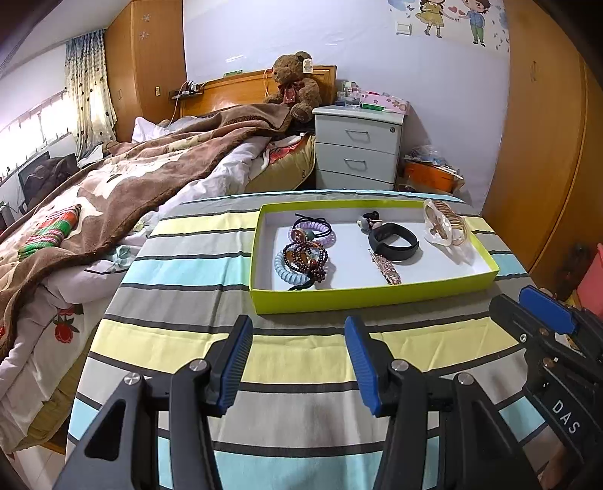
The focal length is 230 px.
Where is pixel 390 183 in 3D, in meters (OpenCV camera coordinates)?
(0.408, -0.284, 0.991)

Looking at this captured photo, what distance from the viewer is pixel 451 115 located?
39.23 inches

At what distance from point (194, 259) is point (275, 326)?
14.3 centimetres

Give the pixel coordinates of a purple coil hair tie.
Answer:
[315, 227]

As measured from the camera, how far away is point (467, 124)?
0.970 meters

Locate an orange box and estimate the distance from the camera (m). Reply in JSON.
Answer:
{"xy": [430, 175], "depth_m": 1.067}

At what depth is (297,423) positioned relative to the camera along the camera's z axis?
5.15 inches

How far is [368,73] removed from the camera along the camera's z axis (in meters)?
1.076

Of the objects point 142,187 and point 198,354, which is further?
point 142,187

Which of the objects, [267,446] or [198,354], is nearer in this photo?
[267,446]

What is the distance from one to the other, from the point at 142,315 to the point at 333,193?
33.8 centimetres

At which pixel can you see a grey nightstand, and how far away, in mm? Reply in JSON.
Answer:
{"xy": [358, 147], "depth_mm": 956}

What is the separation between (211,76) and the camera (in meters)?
1.508

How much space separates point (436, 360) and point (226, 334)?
0.189 metres

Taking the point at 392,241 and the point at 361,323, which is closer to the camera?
the point at 361,323

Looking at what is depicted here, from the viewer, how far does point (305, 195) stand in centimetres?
38.8

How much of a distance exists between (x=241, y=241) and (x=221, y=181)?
0.392 metres

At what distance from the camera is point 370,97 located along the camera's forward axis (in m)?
1.046

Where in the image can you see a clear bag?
(445, 225)

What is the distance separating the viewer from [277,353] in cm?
17.7

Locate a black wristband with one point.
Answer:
(394, 242)

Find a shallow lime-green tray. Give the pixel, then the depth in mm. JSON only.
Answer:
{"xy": [362, 299], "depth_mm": 199}

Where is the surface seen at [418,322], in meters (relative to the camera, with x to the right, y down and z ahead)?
(0.112, 0.072, 0.194)
